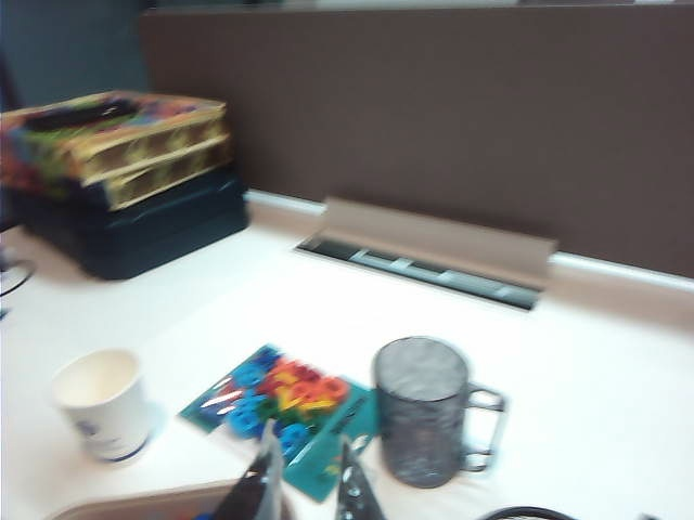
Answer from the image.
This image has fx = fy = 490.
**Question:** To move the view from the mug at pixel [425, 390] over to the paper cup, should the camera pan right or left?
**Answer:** Left

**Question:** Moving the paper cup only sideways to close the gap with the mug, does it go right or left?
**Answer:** Right

